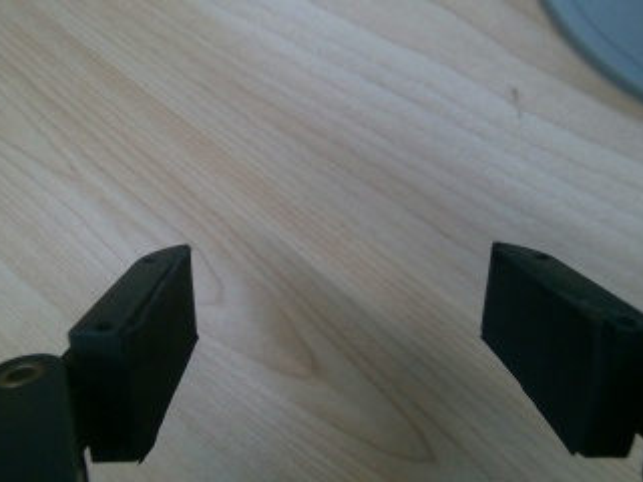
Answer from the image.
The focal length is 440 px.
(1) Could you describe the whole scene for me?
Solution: A pale wooden surface with fine diagonal grain fills most of the view. Two black gripper fingers reach in from the lower left and lower right, with an empty gap between them. Part of a rounded blue-grey object shows in the top right corner.
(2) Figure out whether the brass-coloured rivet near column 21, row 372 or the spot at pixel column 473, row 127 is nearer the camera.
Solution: brass-coloured rivet near column 21, row 372
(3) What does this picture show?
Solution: It shows a close view of a light wood-grain surface between two black gripper fingers, with the curved edge of a blue-grey object in the upper right corner.
